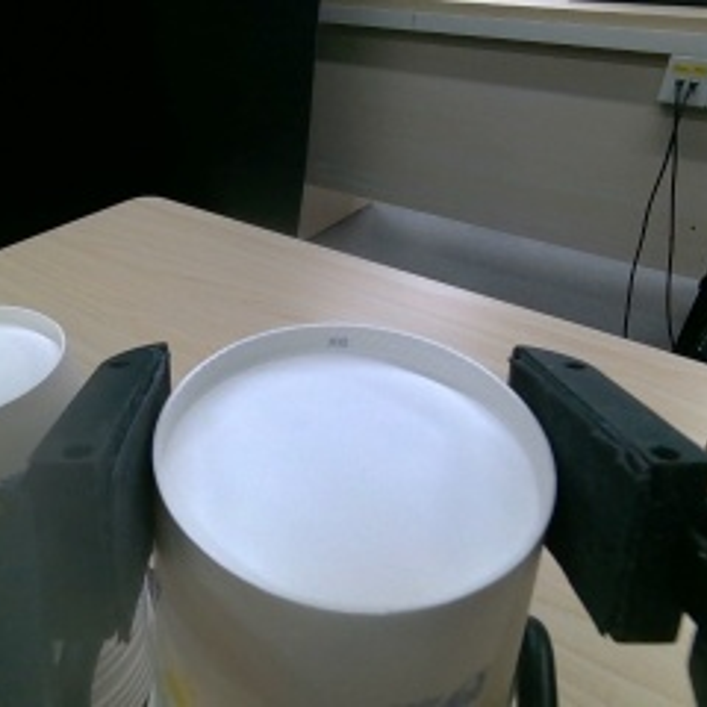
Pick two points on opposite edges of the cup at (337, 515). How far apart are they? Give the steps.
Real size ≈ 4.7 cm
Edge pixels: (160, 515), (549, 515)
Size in the image = 549 − 160 = 389 px
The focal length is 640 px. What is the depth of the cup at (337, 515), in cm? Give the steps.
Distance from the camera = focal length × real size / size in the image = 640 × 4.7 / 389 = 7.7 cm
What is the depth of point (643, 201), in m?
1.317
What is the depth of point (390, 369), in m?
0.098
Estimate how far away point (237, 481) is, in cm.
8.1
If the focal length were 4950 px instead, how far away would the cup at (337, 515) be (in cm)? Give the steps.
Distance from the camera = focal length × real size / size in the image = 4950 × 4.7 / 389 = 59.8 cm
